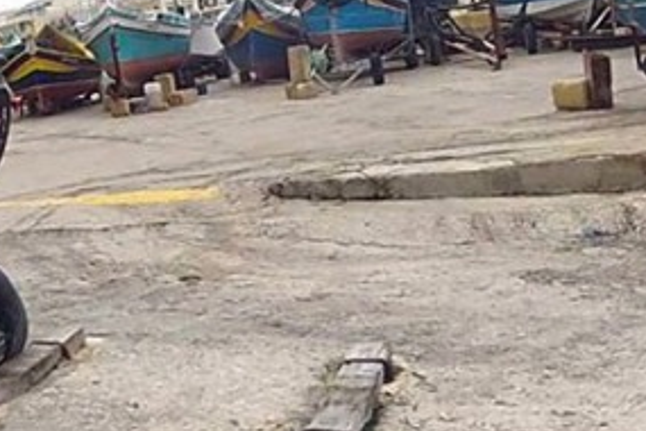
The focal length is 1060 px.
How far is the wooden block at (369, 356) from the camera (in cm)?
359.8
